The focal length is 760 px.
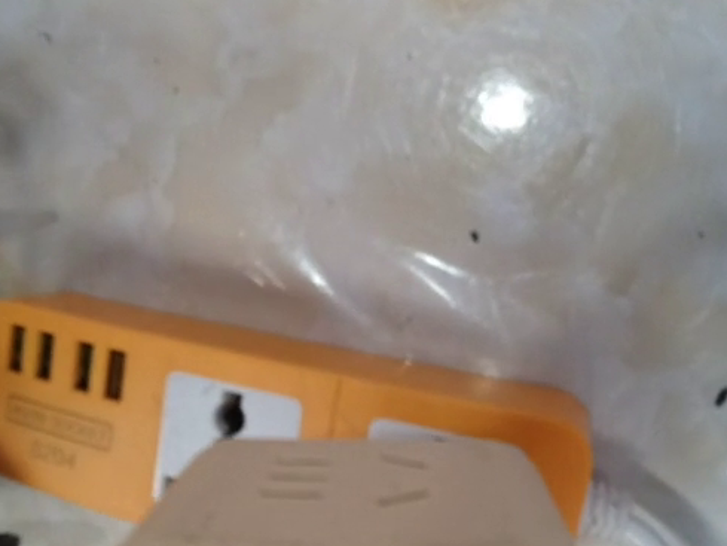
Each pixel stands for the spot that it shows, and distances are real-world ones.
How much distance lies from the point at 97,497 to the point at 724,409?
0.157 metres

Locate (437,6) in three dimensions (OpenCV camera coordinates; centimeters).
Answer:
(1.9, -6.8, 18.9)

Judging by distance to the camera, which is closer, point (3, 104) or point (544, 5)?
point (544, 5)

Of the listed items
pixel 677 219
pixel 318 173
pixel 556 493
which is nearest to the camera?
pixel 556 493

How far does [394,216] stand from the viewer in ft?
0.634

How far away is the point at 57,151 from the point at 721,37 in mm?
187

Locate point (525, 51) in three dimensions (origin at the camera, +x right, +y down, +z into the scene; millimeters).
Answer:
(41, -55, 184)

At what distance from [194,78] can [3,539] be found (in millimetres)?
135

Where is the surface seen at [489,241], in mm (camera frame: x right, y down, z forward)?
(31, -8, 188)

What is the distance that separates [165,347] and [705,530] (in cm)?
14.0

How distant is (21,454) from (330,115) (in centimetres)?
12.2

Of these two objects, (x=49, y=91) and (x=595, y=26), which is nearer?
(x=595, y=26)

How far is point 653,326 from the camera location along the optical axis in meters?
0.179

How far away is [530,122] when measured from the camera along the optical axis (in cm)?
18.4

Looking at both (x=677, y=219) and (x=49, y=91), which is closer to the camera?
(x=677, y=219)

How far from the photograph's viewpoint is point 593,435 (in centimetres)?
18.3

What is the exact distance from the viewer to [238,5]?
20.2cm

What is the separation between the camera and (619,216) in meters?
0.180

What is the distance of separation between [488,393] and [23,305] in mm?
119

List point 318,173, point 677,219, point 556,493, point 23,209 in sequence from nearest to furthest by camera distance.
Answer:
point 556,493, point 677,219, point 318,173, point 23,209

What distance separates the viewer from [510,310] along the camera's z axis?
0.187 metres

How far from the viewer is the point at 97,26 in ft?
0.697

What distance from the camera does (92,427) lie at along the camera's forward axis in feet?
0.596
